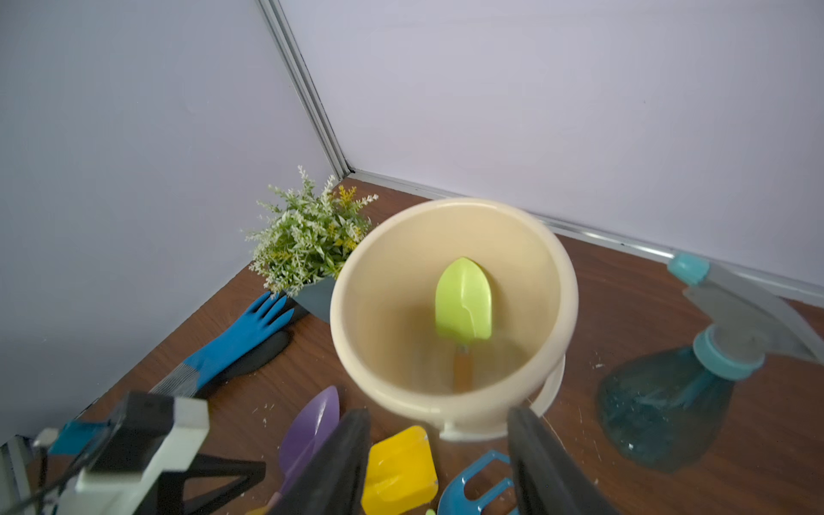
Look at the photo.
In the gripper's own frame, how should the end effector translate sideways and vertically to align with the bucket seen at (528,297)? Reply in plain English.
Move 10.1 cm right and 7.5 cm down.
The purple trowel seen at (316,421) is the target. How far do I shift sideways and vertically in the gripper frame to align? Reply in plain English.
You'd move 14.9 cm left and 26.4 cm down.
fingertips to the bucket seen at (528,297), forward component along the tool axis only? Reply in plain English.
18.4 cm.
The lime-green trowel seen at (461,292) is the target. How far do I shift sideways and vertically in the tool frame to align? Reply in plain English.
Move 4.3 cm right and 10.8 cm down.
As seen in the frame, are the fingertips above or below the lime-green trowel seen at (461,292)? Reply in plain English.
In the frame, the fingertips are below the lime-green trowel seen at (461,292).
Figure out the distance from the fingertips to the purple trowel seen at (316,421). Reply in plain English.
That's about 35.8 cm.
